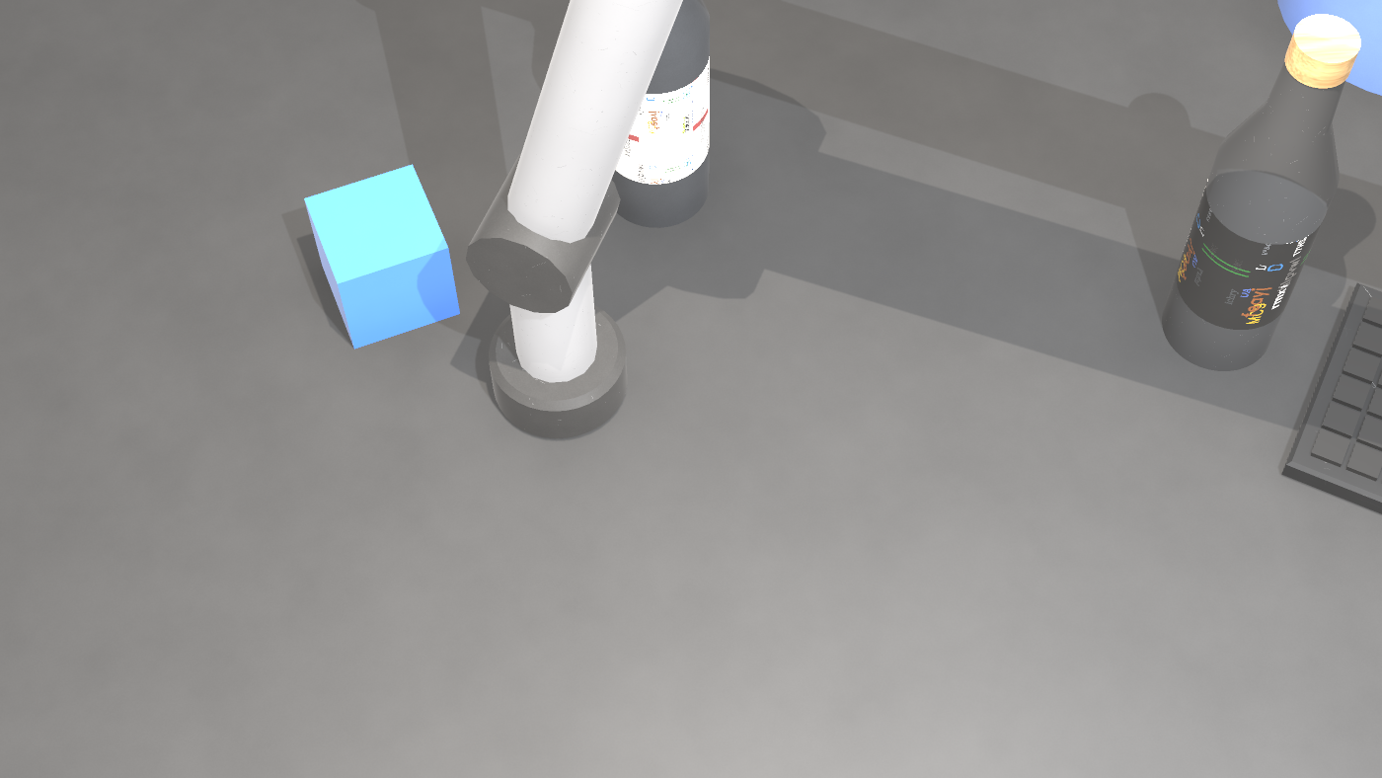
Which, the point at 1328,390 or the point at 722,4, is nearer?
the point at 1328,390

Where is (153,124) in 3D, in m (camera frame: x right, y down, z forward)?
(-0.319, -0.156, 1.180)

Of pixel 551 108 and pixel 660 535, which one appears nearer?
pixel 551 108

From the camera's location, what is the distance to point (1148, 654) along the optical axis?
993mm

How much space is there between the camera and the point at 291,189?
1154 millimetres

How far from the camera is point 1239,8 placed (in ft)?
4.027

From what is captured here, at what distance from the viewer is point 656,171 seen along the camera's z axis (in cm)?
109.4

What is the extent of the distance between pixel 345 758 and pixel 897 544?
0.978 ft

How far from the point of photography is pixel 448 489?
1.046m

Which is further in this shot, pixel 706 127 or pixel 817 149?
pixel 817 149

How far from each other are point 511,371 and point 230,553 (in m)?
0.172

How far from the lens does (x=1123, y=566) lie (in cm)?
102.0

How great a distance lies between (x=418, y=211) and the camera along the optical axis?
1.068m

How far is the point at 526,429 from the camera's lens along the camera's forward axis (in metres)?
1.059

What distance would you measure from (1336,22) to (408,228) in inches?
18.80

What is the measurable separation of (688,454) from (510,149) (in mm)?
233

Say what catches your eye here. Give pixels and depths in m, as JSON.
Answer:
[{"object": "cube", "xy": [383, 256], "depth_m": 1.052}]

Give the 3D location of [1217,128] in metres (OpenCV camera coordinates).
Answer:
(0.311, -0.154, 1.176)
